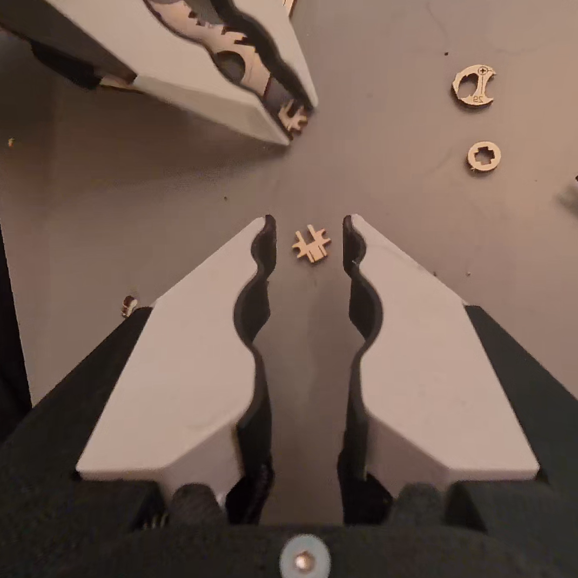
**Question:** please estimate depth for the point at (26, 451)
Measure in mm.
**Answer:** roughly 69 mm

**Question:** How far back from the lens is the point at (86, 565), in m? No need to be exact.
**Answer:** roughly 0.05 m

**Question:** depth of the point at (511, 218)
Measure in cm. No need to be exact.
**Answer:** roughly 16 cm

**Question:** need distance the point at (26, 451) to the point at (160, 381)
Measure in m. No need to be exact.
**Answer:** roughly 0.02 m

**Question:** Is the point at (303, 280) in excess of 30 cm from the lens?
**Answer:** nope

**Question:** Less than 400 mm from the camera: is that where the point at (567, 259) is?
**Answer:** yep

